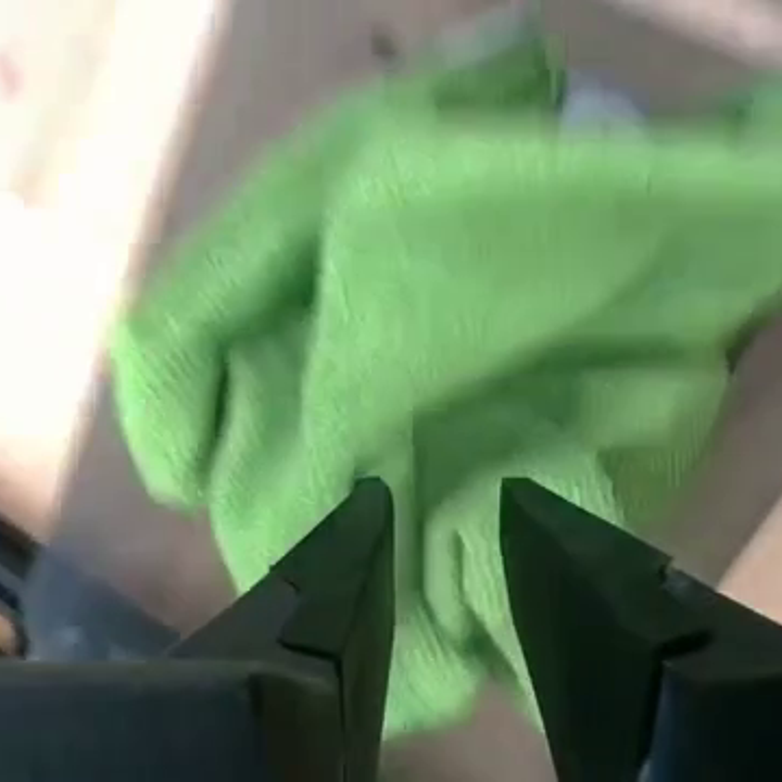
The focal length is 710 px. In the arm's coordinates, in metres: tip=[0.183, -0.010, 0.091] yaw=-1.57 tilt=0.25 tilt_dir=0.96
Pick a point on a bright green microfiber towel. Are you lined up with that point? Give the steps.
Bright green microfiber towel: at (455, 305)
Where the gripper would land: (463, 460)
Offset right in the image ≈ -0.001 m
Offset up in the image ≈ 0.032 m
Image right, in the arm's axes = (cos(yaw), sin(yaw)) = (cos(-1.57), sin(-1.57)) = (0.001, -1.000)
Image up, in the arm's axes = (-sin(yaw), cos(yaw)) = (1.000, 0.001)
Move = offset right × image right + offset up × image up = -0.001 × (0.001, -1.000) + 0.032 × (1.000, 0.001) = (0.032, 0.001) m
Goal = tip + move = (0.183, -0.010) + (0.032, 0.001) = (0.215, -0.009) m
Length of the move = √(0.032² + 0.001²) = 0.032 m
Lined up (within 0.02 m)? 0.032 ≥ 0.02, so no
